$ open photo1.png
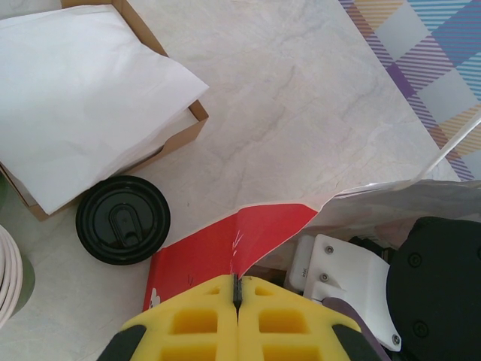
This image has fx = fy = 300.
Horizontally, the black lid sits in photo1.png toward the left.
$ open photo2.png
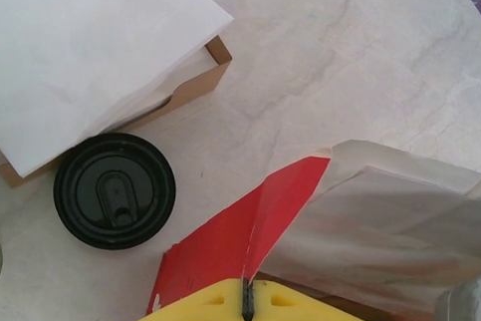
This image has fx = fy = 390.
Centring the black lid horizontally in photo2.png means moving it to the right.
